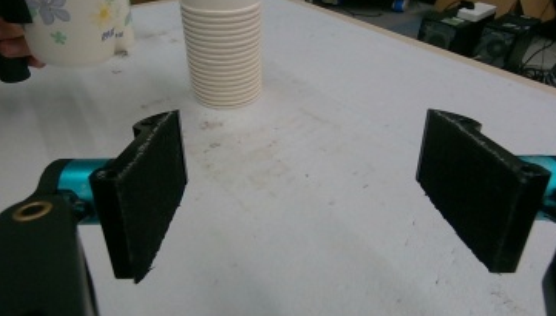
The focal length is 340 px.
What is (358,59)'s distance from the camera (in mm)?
426

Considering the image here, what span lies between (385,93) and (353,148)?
11.0cm

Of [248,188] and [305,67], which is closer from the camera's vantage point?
[248,188]

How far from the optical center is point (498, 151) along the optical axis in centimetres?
7.9

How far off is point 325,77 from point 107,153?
24.1 cm

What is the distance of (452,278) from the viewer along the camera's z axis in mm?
196

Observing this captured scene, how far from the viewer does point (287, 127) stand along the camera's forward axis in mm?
307

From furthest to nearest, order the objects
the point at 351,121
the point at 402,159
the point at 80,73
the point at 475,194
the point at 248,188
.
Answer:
the point at 80,73 > the point at 351,121 > the point at 402,159 > the point at 248,188 > the point at 475,194

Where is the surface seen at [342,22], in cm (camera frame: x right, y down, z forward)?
(10.5, -22.0, 53.6)

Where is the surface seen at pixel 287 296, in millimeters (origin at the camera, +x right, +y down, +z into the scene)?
(5, 76, 185)

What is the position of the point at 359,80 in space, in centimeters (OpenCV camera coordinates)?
(9.3, -8.8, 37.9)

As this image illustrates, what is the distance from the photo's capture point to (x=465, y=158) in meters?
0.087

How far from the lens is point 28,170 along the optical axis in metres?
0.255

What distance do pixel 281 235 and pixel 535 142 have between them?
0.823 feet

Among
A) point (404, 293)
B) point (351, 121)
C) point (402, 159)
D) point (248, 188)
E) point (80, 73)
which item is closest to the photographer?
point (404, 293)

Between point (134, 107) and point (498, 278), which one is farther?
point (134, 107)

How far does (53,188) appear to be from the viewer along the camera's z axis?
0.079 m

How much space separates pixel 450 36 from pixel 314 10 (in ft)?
3.633

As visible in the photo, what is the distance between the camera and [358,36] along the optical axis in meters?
0.489

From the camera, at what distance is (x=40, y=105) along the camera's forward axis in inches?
12.83

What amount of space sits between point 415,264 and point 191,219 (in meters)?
0.143

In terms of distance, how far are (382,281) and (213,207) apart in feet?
0.385
